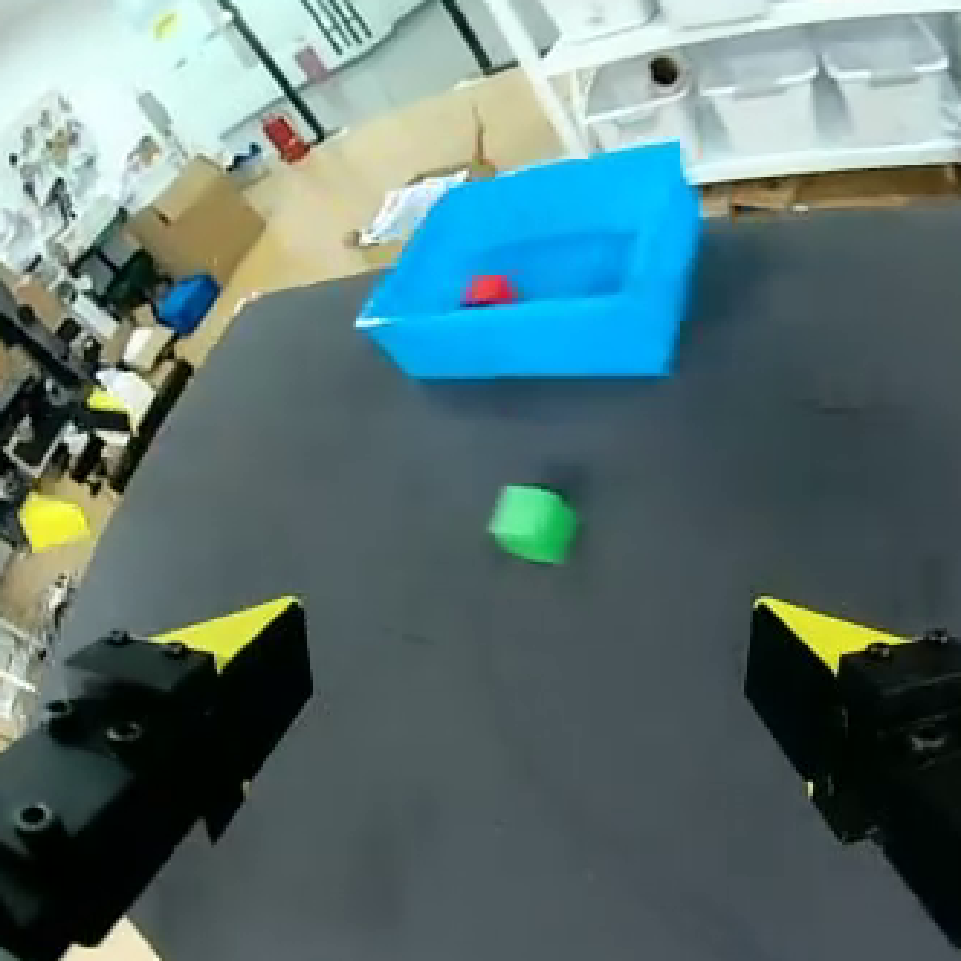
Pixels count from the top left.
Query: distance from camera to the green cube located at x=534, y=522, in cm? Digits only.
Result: 31.9
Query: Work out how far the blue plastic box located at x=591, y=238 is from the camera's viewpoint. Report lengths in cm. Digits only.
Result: 50.0
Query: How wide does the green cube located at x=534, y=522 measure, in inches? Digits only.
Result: 1.7
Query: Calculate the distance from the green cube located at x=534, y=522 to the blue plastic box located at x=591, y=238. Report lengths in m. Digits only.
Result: 0.271
